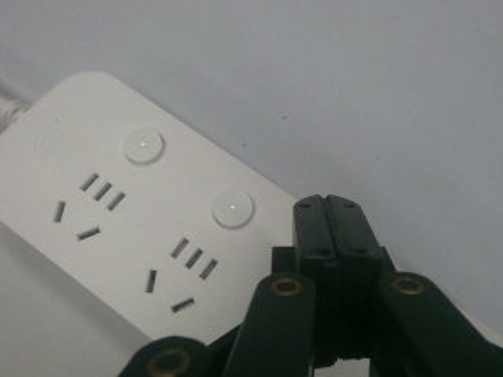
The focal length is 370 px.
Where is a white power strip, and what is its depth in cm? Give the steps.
Position in the image: (127, 229)
Edge pixels: (80, 282), (186, 127)
Apparent size = √((186 - 80)² + (282 - 127)²) = 188 px
True size ≈ 6.5 cm
Distance = focal length × true size / apparent size = 370 × 6.5 / 188 = 12.8 cm
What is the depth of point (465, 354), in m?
0.055
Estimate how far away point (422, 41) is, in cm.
19.5
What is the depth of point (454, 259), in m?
0.162
